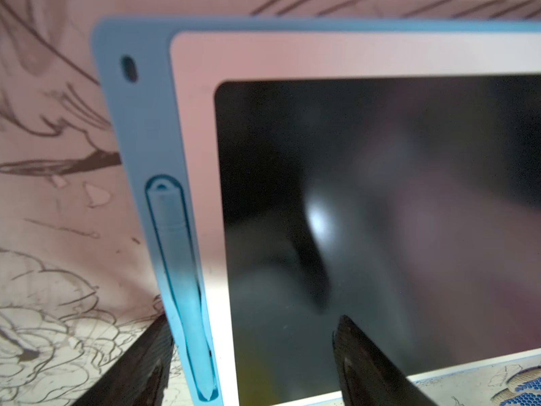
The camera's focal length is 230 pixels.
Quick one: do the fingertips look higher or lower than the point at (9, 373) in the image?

higher

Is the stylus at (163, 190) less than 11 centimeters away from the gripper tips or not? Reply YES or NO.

YES

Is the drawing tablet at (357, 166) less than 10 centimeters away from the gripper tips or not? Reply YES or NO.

YES

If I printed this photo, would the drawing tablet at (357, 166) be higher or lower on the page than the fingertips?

higher

